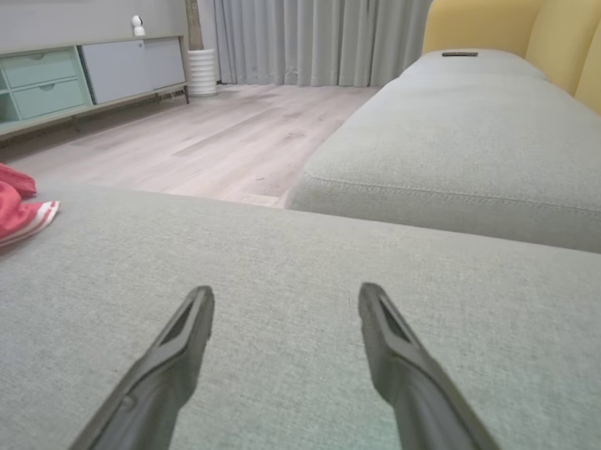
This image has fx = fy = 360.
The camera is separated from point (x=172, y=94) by 319.7 cm.
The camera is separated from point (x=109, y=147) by 192.6 cm.
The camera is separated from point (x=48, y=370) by 16.7 cm.
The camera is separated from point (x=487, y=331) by 19.1 cm.
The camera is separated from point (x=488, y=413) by 14.6 cm.
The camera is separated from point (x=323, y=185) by 54.5 cm.
